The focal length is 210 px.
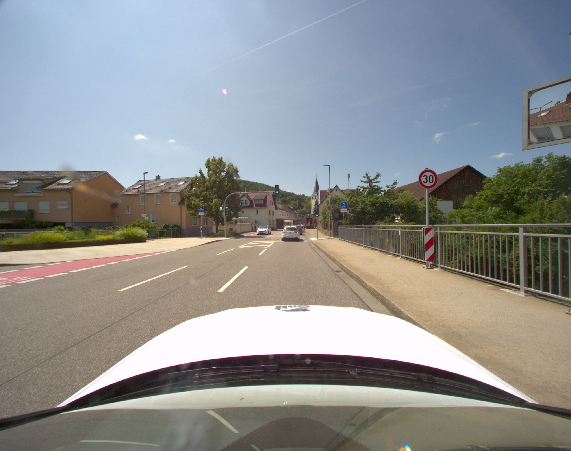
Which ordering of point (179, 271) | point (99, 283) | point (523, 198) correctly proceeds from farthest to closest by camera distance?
point (523, 198) > point (179, 271) > point (99, 283)

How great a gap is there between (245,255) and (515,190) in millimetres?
27080

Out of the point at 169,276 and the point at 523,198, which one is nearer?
the point at 169,276

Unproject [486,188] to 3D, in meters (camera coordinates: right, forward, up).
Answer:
(19.57, 21.18, 3.54)

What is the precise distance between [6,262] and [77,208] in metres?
27.3

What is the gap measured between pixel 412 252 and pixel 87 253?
15.4 metres

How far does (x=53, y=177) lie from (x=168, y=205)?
52.6ft

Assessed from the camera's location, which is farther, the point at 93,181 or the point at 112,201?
the point at 112,201

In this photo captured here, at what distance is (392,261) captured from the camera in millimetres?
7736

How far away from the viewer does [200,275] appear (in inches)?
257

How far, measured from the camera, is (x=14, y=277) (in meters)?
6.44

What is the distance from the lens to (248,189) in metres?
24.9

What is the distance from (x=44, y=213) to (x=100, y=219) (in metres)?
5.79

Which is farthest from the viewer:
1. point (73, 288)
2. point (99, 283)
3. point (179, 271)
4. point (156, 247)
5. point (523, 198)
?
point (523, 198)

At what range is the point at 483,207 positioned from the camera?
76.3 ft

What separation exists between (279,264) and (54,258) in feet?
34.3

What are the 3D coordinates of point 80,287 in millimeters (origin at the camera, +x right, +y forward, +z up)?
(-5242, 5372, -1561)

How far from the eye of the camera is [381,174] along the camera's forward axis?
24410 millimetres

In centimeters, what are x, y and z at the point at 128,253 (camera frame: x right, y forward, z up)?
(-886, 1176, -157)

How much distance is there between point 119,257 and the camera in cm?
1021

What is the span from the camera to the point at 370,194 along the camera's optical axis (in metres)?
24.9

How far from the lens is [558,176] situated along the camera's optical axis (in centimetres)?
1596

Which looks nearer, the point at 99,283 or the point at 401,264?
the point at 99,283
